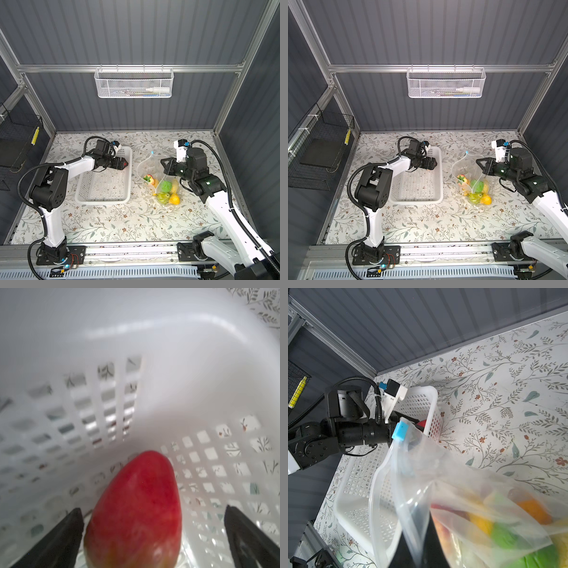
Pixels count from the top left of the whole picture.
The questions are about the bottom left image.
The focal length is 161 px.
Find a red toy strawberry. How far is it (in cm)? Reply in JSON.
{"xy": [135, 512], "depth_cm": 8.7}
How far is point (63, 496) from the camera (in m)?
0.12
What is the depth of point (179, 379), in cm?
7.2
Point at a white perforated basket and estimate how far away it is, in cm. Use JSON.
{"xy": [148, 343], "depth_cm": 5.4}
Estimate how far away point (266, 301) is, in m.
0.25
